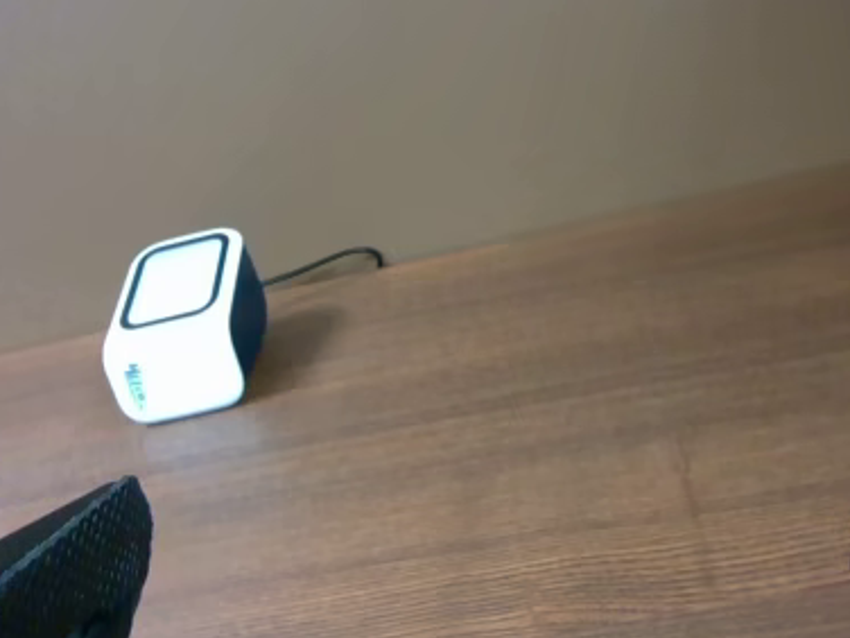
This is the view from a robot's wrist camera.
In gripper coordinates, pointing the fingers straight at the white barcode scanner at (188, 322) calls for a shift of 20.9 cm left and 17.2 cm down.
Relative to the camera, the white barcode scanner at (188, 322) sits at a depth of 48.2 cm.
